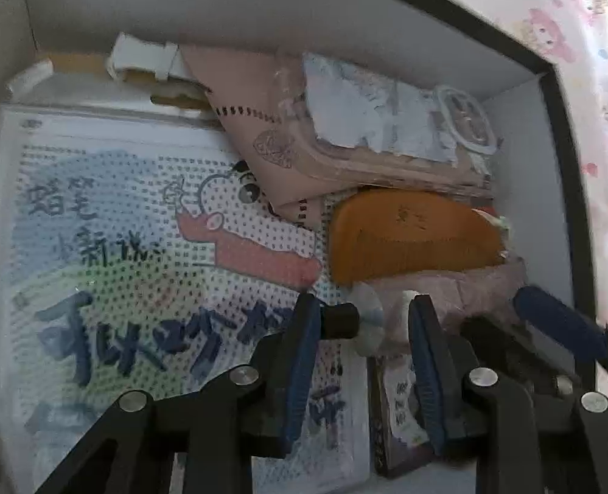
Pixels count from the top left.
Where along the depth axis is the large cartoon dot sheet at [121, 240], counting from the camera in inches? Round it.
~5 in

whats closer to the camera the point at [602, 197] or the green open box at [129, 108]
I can't tell, because I don't see any green open box.

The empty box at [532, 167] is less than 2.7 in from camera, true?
I'd need a view that shows the empty box, and this one doesn't.

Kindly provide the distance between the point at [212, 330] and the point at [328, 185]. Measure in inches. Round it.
~3 in

